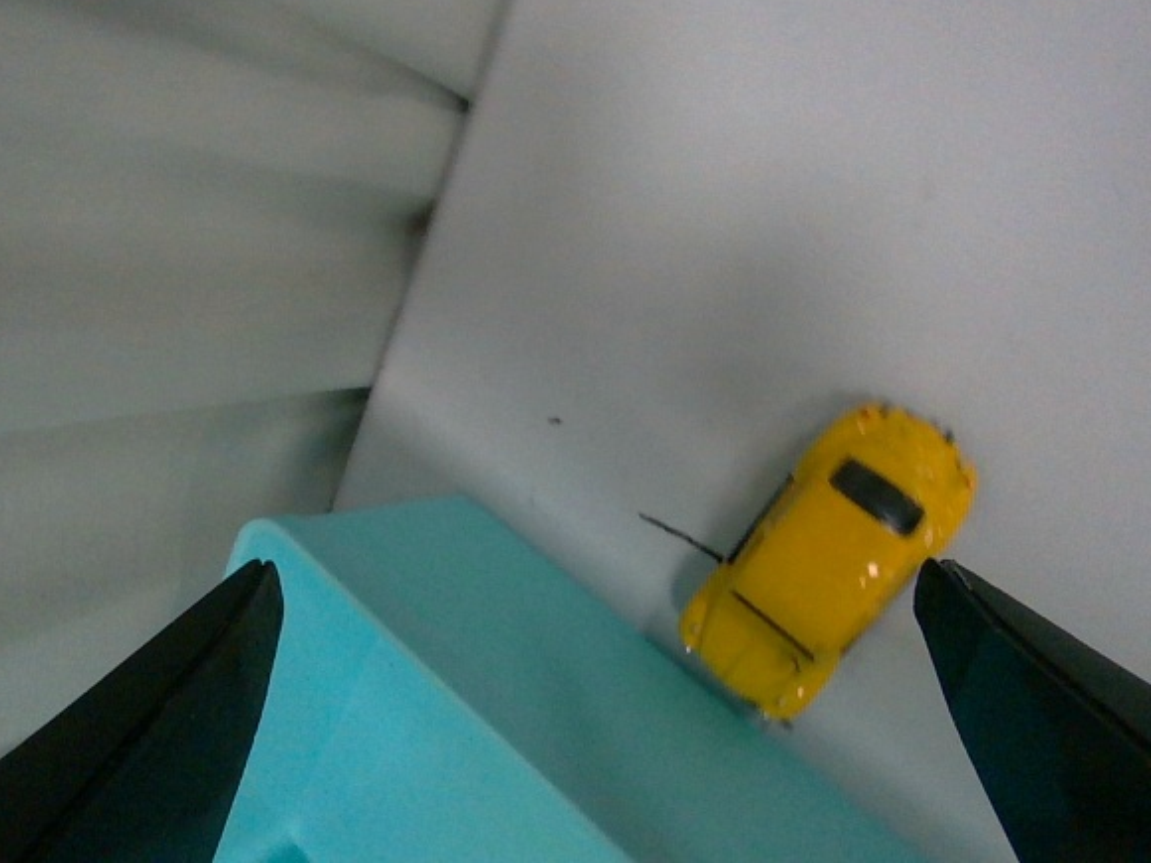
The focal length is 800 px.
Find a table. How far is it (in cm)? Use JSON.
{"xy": [774, 149], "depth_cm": 25.9}
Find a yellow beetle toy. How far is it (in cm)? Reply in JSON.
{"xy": [830, 556], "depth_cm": 21.7}
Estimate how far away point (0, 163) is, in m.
0.175
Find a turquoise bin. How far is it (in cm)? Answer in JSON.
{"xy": [477, 705], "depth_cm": 20.8}
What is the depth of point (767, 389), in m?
0.266
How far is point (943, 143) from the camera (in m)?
0.235
